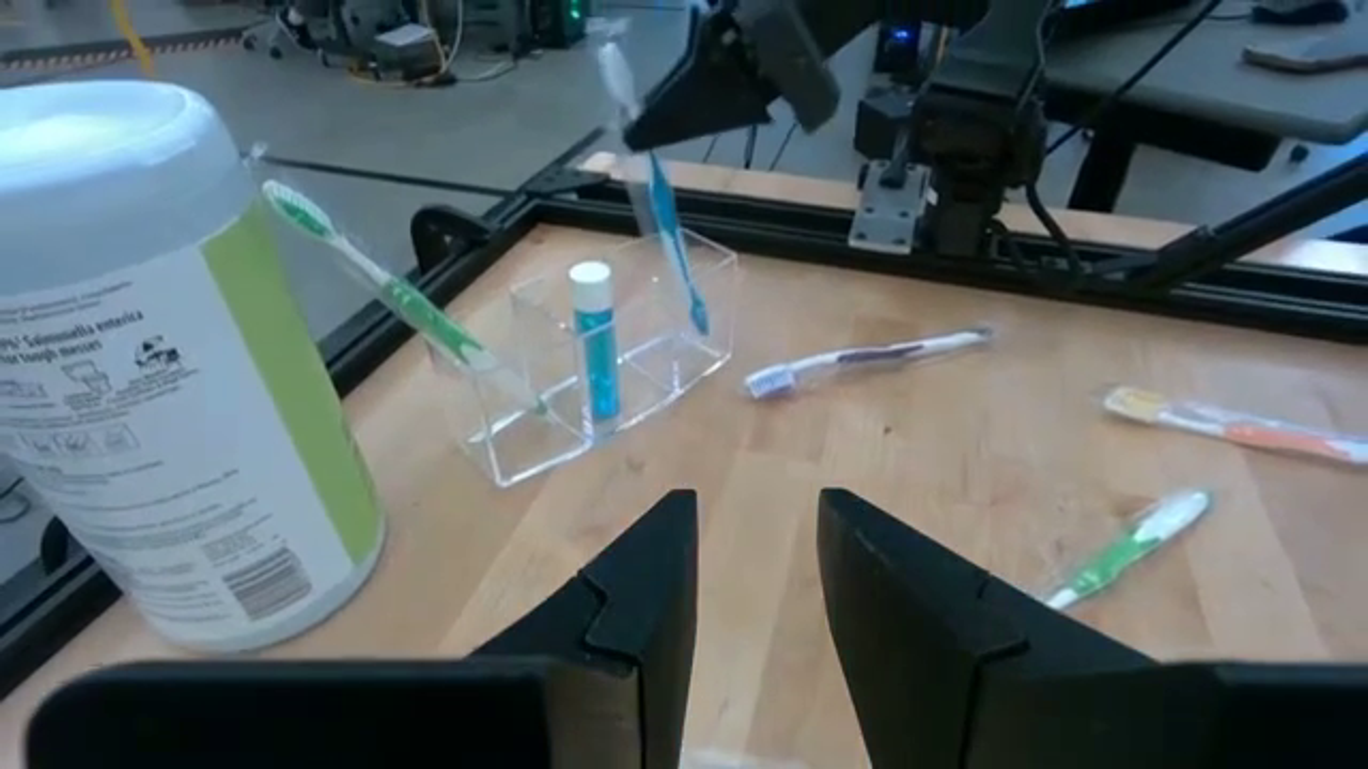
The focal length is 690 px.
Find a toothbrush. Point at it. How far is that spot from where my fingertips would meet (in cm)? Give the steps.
Where the fingertips would meet: pixel (753, 512), depth ≈ 11.0 cm
Toothbrush: pixel (396, 291), depth ≈ 33.3 cm
Ahead = object depth − fingertip depth = 33.3 − 11.0 = 22.3 cm
Right of the fingertips ≈ -15.2 cm
Down from the fingertips ≈ -6.7 cm
Total distance = √(ahead² + right² + down²) = √(22.3² + (-15.2)² + (-6.7)²) = 27.8 cm
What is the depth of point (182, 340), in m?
0.22
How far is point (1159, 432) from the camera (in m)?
0.41
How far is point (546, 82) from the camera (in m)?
3.85
